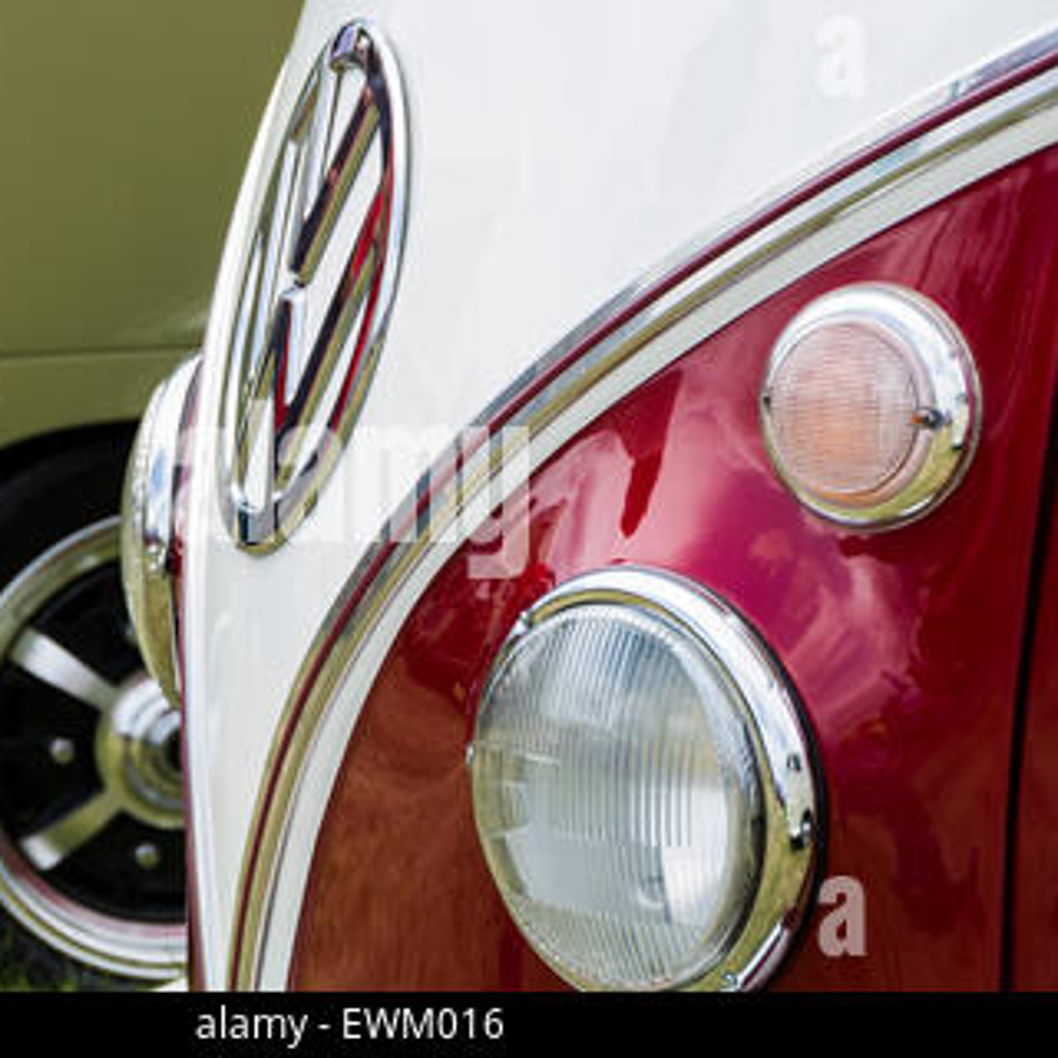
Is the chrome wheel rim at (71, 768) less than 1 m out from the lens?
nope

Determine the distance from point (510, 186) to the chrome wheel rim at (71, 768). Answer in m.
1.21 m

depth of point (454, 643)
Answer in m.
1.83 m

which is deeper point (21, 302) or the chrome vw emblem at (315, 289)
point (21, 302)

